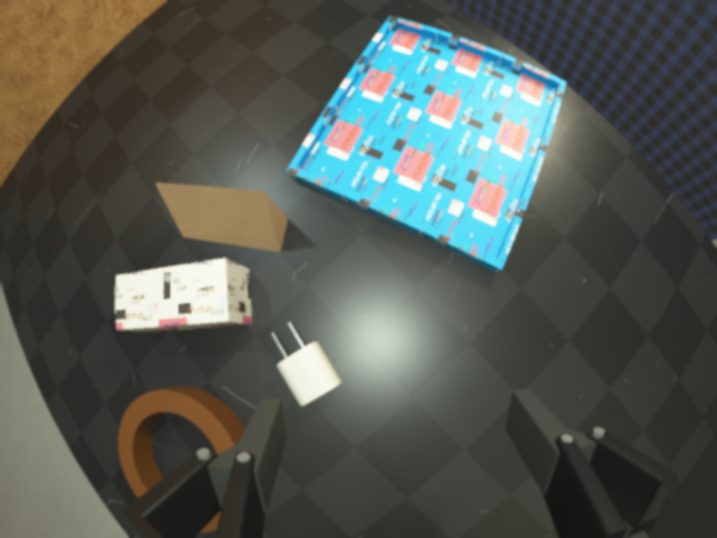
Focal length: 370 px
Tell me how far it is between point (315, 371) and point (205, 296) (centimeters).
7.9 cm.

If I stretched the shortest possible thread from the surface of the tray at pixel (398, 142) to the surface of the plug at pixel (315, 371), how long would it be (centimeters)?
8.7 cm.

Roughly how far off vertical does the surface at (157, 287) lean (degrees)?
90°.

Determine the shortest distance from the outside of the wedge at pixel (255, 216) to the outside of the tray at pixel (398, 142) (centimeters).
2.7 cm.

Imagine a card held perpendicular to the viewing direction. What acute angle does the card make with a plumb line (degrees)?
78°.

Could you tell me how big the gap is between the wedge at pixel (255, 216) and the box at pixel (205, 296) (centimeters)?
1.5 cm.

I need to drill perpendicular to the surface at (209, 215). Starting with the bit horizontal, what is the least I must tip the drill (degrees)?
26°.

